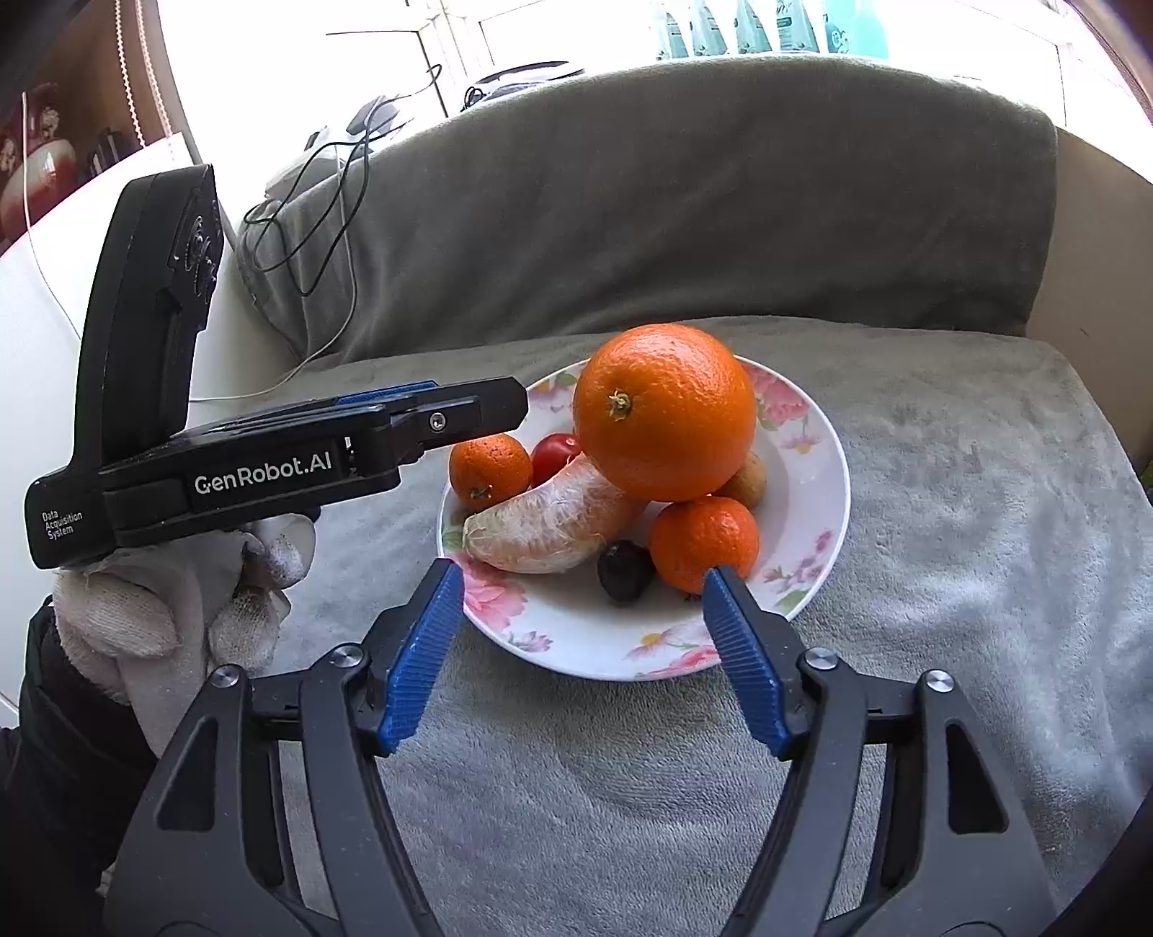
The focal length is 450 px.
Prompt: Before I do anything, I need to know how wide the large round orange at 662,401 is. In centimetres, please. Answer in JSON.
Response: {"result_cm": 6.1}

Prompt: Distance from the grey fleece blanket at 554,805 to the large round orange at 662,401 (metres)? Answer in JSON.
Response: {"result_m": 0.142}

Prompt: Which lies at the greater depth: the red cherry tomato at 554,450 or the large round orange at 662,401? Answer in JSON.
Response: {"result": "red cherry tomato"}

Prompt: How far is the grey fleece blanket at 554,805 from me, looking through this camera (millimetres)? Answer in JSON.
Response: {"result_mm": 119}

